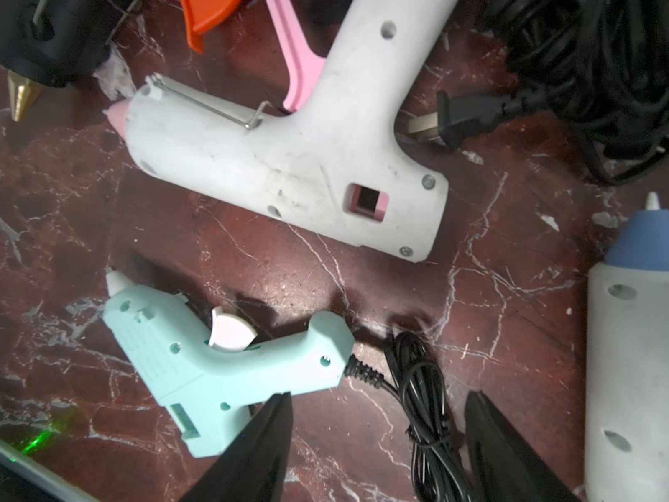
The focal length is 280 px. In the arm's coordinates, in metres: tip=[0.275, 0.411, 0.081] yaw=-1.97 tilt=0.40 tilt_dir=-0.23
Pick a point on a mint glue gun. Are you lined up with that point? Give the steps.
Mint glue gun: at (191, 369)
Going straight down, the gripper lands at: (385, 343)
Gap right in the picture ≈ -0.102 m
Gap up in the picture ≈ -0.013 m
Picture right, in the arm's axes = (cos(yaw), sin(yaw)) = (cos(-1.97), sin(-1.97)) = (-0.389, -0.921)
Picture up, in the arm's axes = (-sin(yaw), cos(yaw)) = (0.921, -0.389)
Move = gap right × picture right + gap up × picture up = -0.102 × (-0.389, -0.921) + (-0.013) × (0.921, -0.389) = (0.028, 0.099) m
Goal = tip + move = (0.275, 0.411) + (0.028, 0.099) = (0.303, 0.510) m
Length of the move = √(0.028² + 0.099²) = 0.103 m
Lined up (within 0.02 m)? 0.103 ≥ 0.02, so no
